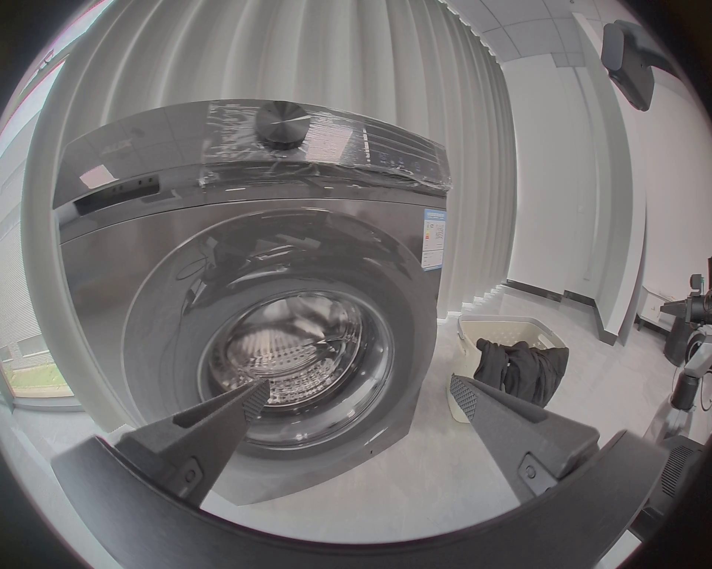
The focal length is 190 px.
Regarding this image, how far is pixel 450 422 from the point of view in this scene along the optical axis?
587mm

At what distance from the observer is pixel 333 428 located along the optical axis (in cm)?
32.4

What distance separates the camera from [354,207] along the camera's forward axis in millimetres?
233

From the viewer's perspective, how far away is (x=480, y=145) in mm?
1111

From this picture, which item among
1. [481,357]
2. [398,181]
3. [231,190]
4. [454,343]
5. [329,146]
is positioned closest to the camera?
[231,190]

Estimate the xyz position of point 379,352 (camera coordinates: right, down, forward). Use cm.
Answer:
(4.5, 12.6, 34.1)

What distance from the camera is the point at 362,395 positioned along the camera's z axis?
352mm

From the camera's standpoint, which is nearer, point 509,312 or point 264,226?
point 264,226

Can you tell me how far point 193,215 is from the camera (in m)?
0.149

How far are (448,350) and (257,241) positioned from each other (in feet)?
3.712

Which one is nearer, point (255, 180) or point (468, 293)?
point (255, 180)

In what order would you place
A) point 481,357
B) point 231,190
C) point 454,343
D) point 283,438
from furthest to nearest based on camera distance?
point 454,343, point 481,357, point 283,438, point 231,190

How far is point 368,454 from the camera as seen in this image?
1.492 ft

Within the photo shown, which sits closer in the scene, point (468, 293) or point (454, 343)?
point (454, 343)

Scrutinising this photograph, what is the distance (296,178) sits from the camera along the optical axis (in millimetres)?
187

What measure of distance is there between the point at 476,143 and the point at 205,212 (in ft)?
5.261

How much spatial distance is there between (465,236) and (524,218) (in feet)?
4.319

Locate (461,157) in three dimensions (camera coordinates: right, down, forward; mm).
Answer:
(652, -778, 962)

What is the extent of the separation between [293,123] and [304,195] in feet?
0.264

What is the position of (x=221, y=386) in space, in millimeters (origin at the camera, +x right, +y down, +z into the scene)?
(-202, 154, 234)

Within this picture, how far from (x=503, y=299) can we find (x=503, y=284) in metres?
0.530

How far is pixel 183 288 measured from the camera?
0.140 m

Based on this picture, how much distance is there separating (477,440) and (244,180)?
916 mm
